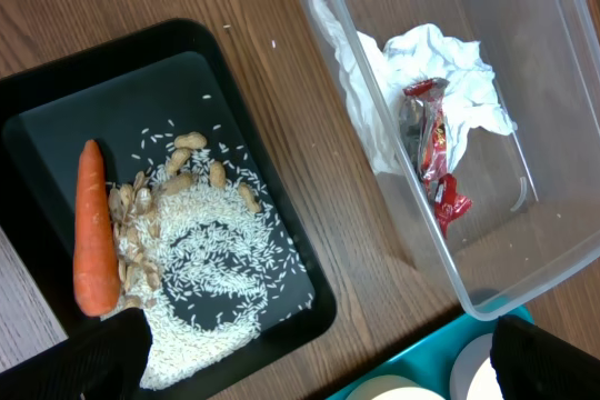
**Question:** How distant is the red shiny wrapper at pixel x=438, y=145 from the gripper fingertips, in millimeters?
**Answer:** 249 mm.

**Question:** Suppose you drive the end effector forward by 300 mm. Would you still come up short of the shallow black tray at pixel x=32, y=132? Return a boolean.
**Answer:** False

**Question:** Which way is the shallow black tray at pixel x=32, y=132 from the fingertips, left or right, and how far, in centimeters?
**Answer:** 22.6 cm left.

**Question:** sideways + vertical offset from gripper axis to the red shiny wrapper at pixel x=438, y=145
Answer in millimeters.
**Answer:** 99 mm right, 20 mm down.

